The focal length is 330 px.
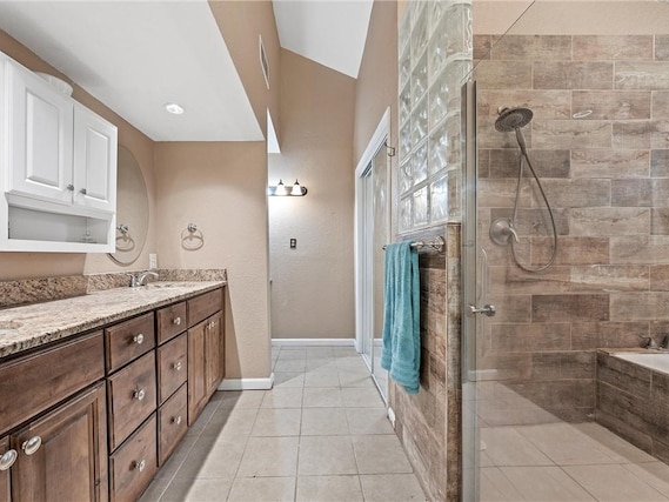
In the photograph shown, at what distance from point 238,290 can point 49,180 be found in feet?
5.25

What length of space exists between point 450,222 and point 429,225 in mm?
198

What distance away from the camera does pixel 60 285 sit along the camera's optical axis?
5.39 ft

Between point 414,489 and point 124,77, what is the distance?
2.62 meters

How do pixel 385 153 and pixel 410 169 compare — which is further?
pixel 385 153

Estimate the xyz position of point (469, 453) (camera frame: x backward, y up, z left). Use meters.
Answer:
(-1.36, -0.82, -0.55)

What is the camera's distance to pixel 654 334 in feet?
3.41

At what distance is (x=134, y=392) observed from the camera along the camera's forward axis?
132 centimetres

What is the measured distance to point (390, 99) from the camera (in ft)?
7.48

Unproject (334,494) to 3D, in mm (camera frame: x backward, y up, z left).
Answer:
(-1573, -1172, 4)

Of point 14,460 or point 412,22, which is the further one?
point 412,22

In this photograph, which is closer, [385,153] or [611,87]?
[611,87]

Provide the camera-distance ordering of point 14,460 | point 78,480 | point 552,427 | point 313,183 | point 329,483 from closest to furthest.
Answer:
1. point 14,460
2. point 78,480
3. point 552,427
4. point 329,483
5. point 313,183

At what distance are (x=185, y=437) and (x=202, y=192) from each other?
6.05 ft

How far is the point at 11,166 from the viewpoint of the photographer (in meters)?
1.16

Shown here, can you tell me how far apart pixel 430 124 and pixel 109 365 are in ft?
5.51

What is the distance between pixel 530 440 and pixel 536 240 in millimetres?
768

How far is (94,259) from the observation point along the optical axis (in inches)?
77.4

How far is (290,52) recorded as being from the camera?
13.4ft

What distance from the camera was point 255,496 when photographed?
154cm

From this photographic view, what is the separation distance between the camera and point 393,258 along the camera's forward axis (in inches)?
75.6

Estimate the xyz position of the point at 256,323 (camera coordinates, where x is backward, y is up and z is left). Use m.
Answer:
(-2.77, -0.63, 0.67)

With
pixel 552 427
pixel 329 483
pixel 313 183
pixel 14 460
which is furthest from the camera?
pixel 313 183
